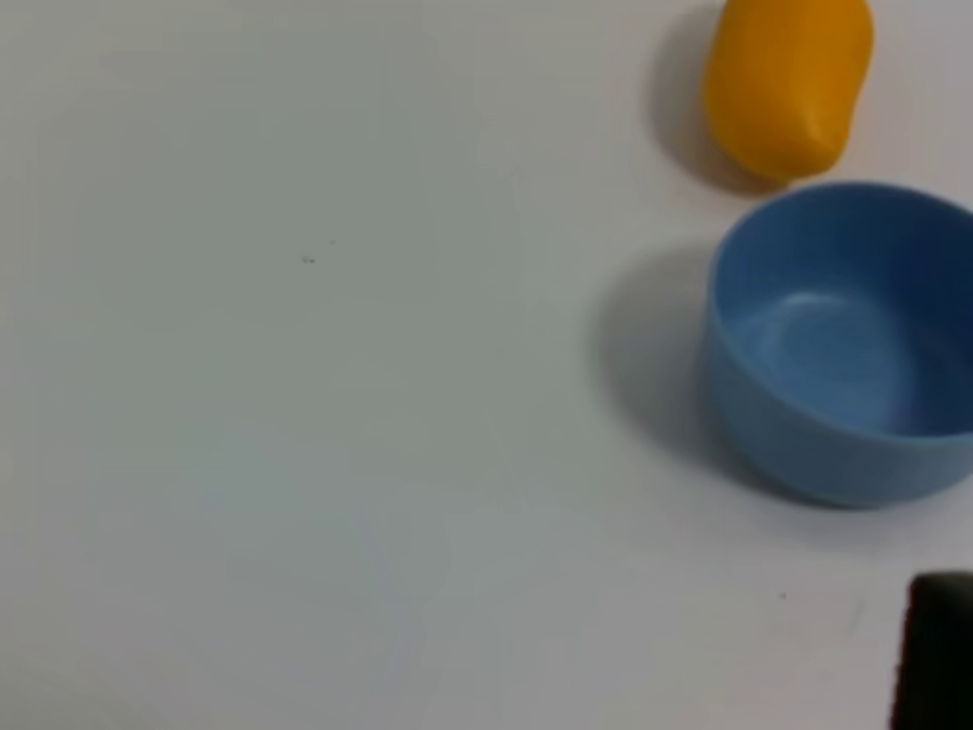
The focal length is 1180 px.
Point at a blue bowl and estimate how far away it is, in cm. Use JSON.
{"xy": [847, 338], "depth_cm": 45.0}
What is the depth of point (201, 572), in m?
0.408
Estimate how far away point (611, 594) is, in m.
0.398
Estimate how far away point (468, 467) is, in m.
0.430
